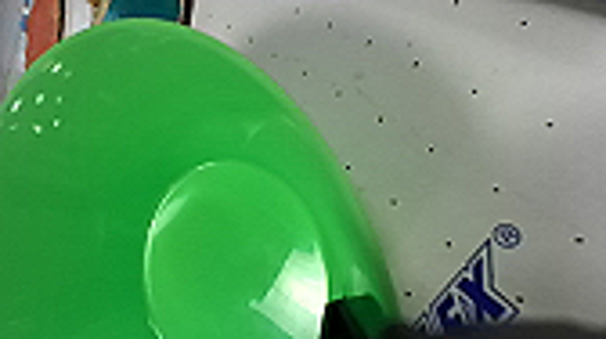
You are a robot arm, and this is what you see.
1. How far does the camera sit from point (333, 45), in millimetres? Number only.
149
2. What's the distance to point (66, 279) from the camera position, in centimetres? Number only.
17.9
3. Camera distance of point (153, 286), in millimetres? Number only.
196
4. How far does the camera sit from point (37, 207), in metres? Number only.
0.171
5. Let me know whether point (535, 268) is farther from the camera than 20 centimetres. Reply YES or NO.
NO
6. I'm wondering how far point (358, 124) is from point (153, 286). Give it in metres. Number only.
0.156
